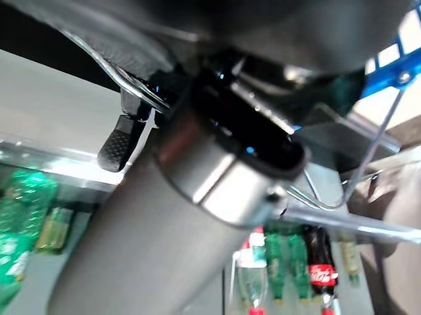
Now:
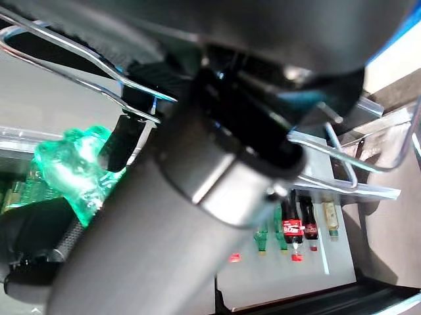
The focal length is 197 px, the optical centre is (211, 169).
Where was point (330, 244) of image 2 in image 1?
[350, 290]
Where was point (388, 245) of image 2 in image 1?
[409, 293]
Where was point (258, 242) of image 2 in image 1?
[274, 287]
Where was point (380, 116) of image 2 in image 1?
[396, 153]
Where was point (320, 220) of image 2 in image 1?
[338, 261]
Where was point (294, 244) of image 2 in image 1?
[324, 296]
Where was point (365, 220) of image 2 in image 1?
[382, 263]
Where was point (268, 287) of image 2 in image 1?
out of view
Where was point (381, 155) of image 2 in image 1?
[396, 193]
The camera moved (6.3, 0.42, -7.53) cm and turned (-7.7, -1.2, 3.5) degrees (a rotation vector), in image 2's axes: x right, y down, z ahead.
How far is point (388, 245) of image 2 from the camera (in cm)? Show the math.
Match in image 1: (409, 293)
Lens distortion: too large to triangulate
Estimated depth ≈ 107.7 cm
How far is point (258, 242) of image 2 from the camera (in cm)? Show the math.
Match in image 1: (274, 287)
Lens distortion: small
Without the rotation = (274, 287) rotated by (7.7, 1.2, -3.5) degrees = (280, 250)
Parallax in x = 280 - 258 = 22 px
Pixels from centre = 280 - 211 = 69 px
Depth = (focal length * move right - pixels from centre * move ahead) / parallax = (197 * 6.3 - 69 * (-7.53)) / 22 = (1241.1 - (-519.57)) / 22 = 1760.67 / 22 = 80.0 cm
